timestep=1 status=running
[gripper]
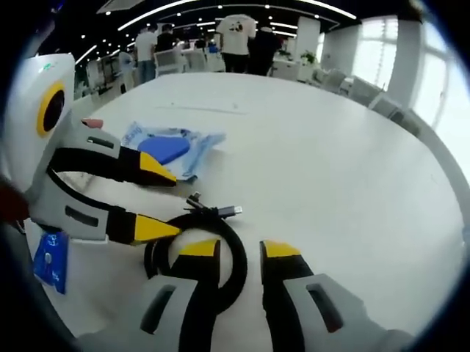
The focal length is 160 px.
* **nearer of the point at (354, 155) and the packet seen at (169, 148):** The packet seen at (169, 148)
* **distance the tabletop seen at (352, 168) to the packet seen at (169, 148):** 32.8 centimetres
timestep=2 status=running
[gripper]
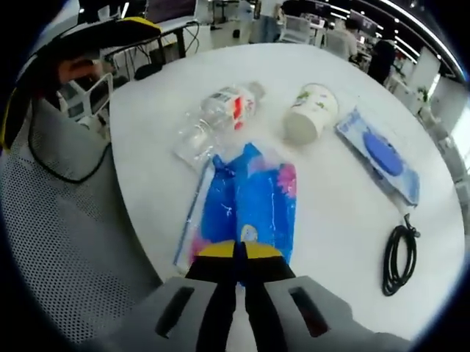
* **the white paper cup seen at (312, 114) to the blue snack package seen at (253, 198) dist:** 12.6 centimetres
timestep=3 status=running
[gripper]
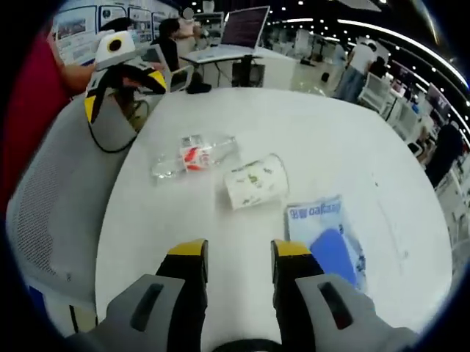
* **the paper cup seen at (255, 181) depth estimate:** 19.7 centimetres
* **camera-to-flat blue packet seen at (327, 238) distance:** 18.5 centimetres
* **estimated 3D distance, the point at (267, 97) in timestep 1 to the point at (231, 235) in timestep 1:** 46.4 centimetres
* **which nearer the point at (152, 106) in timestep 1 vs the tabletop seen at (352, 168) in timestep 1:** The tabletop seen at (352, 168) in timestep 1
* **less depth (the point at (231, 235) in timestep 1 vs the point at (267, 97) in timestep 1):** The point at (231, 235) in timestep 1
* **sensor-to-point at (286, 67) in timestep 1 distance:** 217.7 centimetres
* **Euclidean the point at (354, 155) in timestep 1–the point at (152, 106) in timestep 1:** 58.0 centimetres
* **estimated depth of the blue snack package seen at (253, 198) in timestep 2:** 13.8 centimetres
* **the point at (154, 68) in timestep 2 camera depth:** 34.7 centimetres
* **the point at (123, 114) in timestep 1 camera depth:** 39.1 centimetres
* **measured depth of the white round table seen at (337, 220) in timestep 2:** 14.9 centimetres
